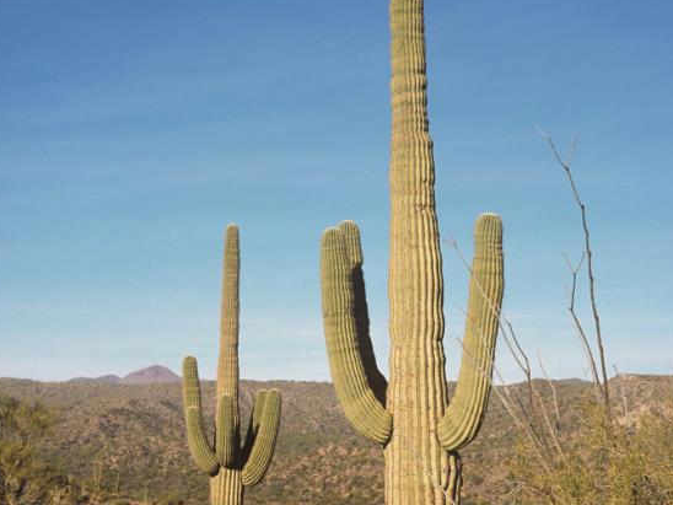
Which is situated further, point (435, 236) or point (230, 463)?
point (230, 463)

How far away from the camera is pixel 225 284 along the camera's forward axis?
16713mm

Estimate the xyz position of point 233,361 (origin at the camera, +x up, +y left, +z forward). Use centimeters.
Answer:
(-199, 187, 1628)

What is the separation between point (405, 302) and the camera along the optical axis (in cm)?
972

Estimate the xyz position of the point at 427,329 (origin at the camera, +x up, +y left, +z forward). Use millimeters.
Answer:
(-822, -963, 9655)

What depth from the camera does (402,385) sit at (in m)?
9.62

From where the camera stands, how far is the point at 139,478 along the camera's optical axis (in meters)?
42.6

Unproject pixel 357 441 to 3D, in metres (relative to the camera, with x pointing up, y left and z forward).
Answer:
(-9.75, -1.08, 46.56)

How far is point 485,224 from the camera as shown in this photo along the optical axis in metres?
9.89

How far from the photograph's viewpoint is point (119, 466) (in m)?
45.9

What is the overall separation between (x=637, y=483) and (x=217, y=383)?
10236mm

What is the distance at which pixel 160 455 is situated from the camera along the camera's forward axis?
48820 millimetres

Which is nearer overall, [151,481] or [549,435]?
[549,435]

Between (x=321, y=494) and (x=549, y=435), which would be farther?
(x=321, y=494)

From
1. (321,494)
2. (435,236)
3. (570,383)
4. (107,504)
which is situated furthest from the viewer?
(570,383)

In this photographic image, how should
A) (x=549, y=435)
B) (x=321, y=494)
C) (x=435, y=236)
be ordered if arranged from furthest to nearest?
(x=321, y=494), (x=435, y=236), (x=549, y=435)

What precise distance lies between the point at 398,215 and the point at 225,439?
668 cm

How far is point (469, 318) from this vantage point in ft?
31.5

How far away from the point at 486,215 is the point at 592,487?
351cm

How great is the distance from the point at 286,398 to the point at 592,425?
59759 mm

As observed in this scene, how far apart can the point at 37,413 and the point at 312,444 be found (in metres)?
26.5

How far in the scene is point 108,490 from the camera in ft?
119

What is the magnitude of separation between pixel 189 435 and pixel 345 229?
21.2 feet
